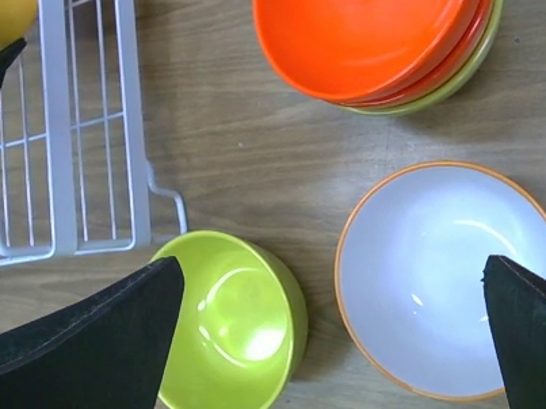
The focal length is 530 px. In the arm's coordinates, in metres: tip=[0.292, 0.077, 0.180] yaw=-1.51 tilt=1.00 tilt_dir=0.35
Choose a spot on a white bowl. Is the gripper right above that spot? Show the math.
White bowl: at (419, 240)
Going straight down, the gripper lands at: (457, 252)
Offset right in the picture ≈ -0.020 m
Offset up in the picture ≈ 0.006 m
Picture right, in the arm's axes = (cos(yaw), sin(yaw)) = (cos(-1.51), sin(-1.51)) = (0.061, -0.998)
Picture up, in the arm's axes = (-sin(yaw), cos(yaw)) = (0.998, 0.061)
Move = offset right · picture right + offset up · picture up = -0.020 · (0.061, -0.998) + 0.006 · (0.998, 0.061) = (0.005, 0.020) m
Target = tip + move = (0.292, 0.077) + (0.005, 0.020) = (0.297, 0.097) m
Length of the move = √(0.005² + 0.020²) = 0.021 m
Lined up (within 0.02 m)? 0.021 ≥ 0.02, so no
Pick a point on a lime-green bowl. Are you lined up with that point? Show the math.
Lime-green bowl: at (237, 346)
Going straight down, the gripper lands at: (457, 252)
Offset right in the picture ≈ -0.149 m
Offset up in the picture ≈ -0.062 m
Picture right, in the arm's axes = (cos(yaw), sin(yaw)) = (cos(-1.51), sin(-1.51)) = (0.061, -0.998)
Picture up, in the arm's axes = (-sin(yaw), cos(yaw)) = (0.998, 0.061)
Move = offset right · picture right + offset up · picture up = -0.149 · (0.061, -0.998) + (-0.062) · (0.998, 0.061) = (-0.071, 0.145) m
Target = tip + move = (0.292, 0.077) + (-0.071, 0.145) = (0.221, 0.222) m
Length of the move = √((-0.071)² + 0.145²) = 0.161 m
Lined up (within 0.02 m)? 0.161 ≥ 0.02, so no
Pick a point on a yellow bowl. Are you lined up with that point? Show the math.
Yellow bowl: at (461, 77)
Going straight down, the gripper lands at: (457, 252)
Offset right in the picture ≈ 0.016 m
Offset up in the picture ≈ 0.080 m
Picture right, in the arm's axes = (cos(yaw), sin(yaw)) = (cos(-1.51), sin(-1.51)) = (0.061, -0.998)
Picture up, in the arm's axes = (-sin(yaw), cos(yaw)) = (0.998, 0.061)
Move = offset right · picture right + offset up · picture up = 0.016 · (0.061, -0.998) + 0.080 · (0.998, 0.061) = (0.081, -0.011) m
Target = tip + move = (0.292, 0.077) + (0.081, -0.011) = (0.373, 0.066) m
Length of the move = √(0.081² + (-0.011)²) = 0.082 m
Lined up (within 0.02 m)? 0.082 ≥ 0.02, so no
